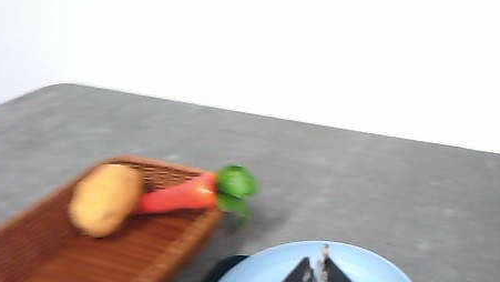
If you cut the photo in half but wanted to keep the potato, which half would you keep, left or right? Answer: Left.
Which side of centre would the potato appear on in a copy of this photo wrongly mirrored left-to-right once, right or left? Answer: Right.
